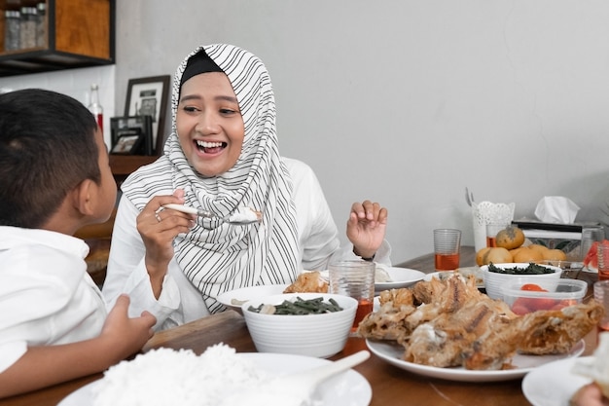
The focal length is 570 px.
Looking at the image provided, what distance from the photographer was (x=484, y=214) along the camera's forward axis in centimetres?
217

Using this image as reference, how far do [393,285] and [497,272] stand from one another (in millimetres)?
234

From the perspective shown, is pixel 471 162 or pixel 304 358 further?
pixel 471 162

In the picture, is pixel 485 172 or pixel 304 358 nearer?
pixel 304 358

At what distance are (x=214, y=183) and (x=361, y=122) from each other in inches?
46.3

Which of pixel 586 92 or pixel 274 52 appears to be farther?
pixel 274 52

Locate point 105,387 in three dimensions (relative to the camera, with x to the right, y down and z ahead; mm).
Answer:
(-213, 197, 612)

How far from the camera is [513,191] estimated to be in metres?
2.37

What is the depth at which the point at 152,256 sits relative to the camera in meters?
1.19

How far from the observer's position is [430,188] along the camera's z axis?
255 centimetres

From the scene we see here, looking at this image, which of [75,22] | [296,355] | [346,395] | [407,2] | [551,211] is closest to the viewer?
[346,395]

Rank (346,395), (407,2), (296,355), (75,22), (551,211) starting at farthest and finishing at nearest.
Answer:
(75,22)
(407,2)
(551,211)
(296,355)
(346,395)

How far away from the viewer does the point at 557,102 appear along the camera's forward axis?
2.27 metres

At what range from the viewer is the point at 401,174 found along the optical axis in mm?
2607

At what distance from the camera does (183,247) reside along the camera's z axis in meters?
1.55

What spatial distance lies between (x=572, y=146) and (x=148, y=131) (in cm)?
218

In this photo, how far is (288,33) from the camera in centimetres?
286

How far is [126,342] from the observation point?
0.86 m

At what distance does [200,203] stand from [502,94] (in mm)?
1418

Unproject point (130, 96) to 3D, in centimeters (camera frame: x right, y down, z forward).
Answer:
(-102, -62, 336)

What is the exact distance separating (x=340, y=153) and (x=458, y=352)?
6.73 ft

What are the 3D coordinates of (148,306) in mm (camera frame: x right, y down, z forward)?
(-324, 214, 1188)

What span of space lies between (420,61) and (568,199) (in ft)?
2.78
